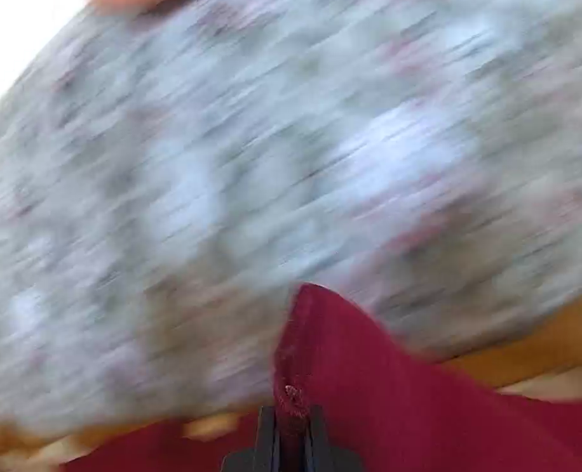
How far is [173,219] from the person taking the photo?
41.6 centimetres

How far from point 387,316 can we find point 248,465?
26.7cm

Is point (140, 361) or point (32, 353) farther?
point (32, 353)

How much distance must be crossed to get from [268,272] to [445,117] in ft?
0.715

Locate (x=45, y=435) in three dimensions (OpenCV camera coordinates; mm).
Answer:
(-454, 340, 542)

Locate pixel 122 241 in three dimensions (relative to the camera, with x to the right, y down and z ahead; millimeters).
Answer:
(-202, 0, 444)

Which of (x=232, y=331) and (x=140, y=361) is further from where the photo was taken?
(x=140, y=361)

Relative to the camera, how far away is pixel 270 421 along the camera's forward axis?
0.330ft

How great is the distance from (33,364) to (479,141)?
0.683m

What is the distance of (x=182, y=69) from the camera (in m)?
0.391

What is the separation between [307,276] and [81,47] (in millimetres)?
408

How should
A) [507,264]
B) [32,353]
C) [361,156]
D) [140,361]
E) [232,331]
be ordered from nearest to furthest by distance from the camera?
[507,264] → [361,156] → [232,331] → [140,361] → [32,353]

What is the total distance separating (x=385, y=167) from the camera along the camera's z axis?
1.097 feet

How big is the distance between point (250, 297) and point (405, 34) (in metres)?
0.295

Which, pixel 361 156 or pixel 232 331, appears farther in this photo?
pixel 232 331

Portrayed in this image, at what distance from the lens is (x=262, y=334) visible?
1.225 feet

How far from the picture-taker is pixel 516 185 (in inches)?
11.20

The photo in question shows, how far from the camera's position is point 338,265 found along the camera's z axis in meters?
0.346

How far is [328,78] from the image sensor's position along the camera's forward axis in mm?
350

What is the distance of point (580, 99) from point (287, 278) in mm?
321

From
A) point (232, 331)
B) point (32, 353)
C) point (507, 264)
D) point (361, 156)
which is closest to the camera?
point (507, 264)

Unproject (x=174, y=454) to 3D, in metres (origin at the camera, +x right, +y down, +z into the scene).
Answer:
(-0.125, 0.227, 0.354)

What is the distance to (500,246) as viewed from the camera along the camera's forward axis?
291 millimetres
